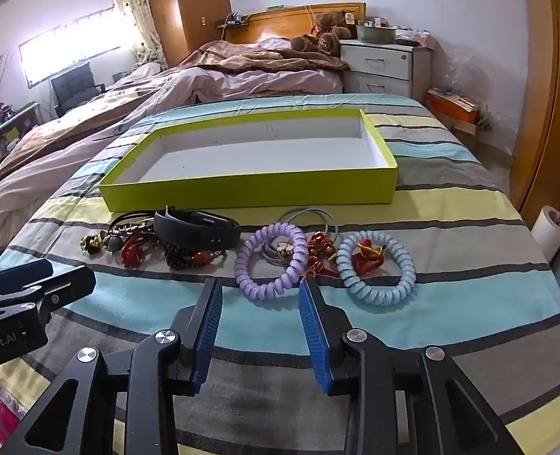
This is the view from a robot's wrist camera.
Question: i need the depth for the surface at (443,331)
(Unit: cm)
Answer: 12.3 cm

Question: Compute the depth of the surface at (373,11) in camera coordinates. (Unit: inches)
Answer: 48.1 in

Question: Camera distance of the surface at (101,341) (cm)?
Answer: 13.2 cm

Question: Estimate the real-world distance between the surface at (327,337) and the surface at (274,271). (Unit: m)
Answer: 0.093 m

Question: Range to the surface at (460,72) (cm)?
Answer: 105.8 cm

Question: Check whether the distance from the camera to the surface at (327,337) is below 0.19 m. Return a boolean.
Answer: true

